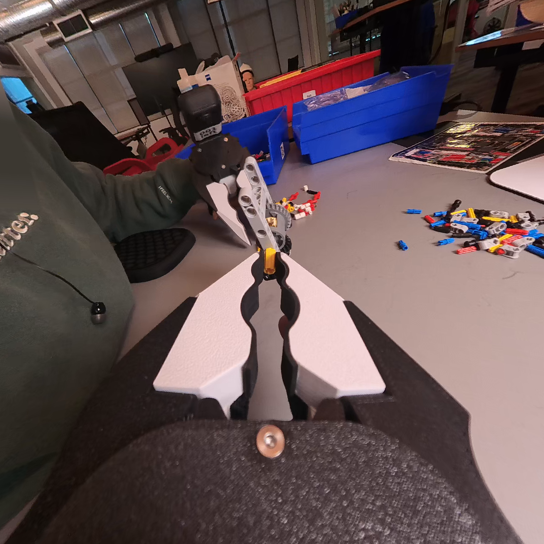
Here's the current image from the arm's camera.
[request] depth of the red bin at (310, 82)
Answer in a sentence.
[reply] The red bin at (310, 82) sits 0.717 m from the camera.
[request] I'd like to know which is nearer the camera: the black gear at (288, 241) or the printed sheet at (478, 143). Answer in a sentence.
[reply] Of the black gear at (288, 241) and the printed sheet at (478, 143), nearest the camera position is the black gear.
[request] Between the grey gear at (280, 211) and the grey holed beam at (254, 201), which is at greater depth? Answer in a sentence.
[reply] Depth comparison of the grey gear at (280, 211) and the grey holed beam at (254, 201): the farther is the grey gear.
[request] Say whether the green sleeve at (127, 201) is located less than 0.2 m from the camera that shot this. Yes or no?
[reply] no
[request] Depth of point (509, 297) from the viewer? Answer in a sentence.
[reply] As far as I can tell, point (509, 297) is 0.188 m from the camera.
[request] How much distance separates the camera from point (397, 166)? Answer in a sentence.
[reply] Along the camera's viewing axis, point (397, 166) is 0.420 m out.
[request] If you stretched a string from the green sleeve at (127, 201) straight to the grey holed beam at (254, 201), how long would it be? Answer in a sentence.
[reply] Measured point to point, the green sleeve at (127, 201) and the grey holed beam at (254, 201) are 0.399 m apart.
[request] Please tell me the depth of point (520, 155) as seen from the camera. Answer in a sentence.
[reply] Point (520, 155) appears at a camera distance of 0.340 m.
